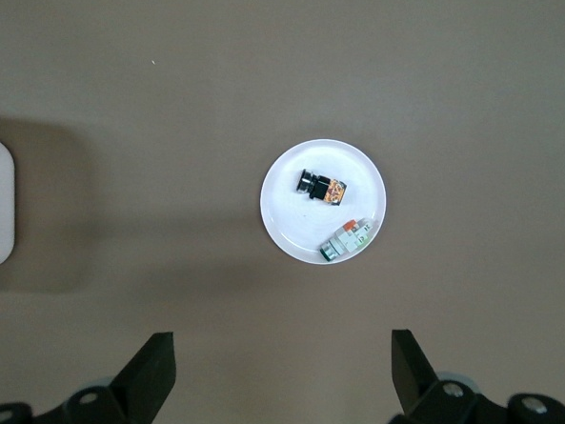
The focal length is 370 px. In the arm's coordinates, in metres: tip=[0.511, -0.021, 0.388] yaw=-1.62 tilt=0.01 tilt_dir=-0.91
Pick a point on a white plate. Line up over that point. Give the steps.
White plate: at (299, 221)
Going straight down, the gripper lands at: (295, 214)
Offset right in the image ≈ 0.007 m
Offset up in the image ≈ -0.011 m
Image right, in the arm's axes = (cos(yaw), sin(yaw)) = (cos(-1.62), sin(-1.62)) = (-0.049, -0.999)
Image up, in the arm's axes = (-sin(yaw), cos(yaw)) = (0.999, -0.049)
Move = offset right × image right + offset up × image up = 0.007 × (-0.049, -0.999) + (-0.011) × (0.999, -0.049) = (-0.011, -0.006) m
New position = tip + move = (0.511, -0.021) + (-0.011, -0.006) = (0.500, -0.027) m
Length of the move = √((-0.011)² + (-0.006)²) = 0.013 m
Lined up to begin with (within 0.02 m)? 0.013 < 0.02, so yes
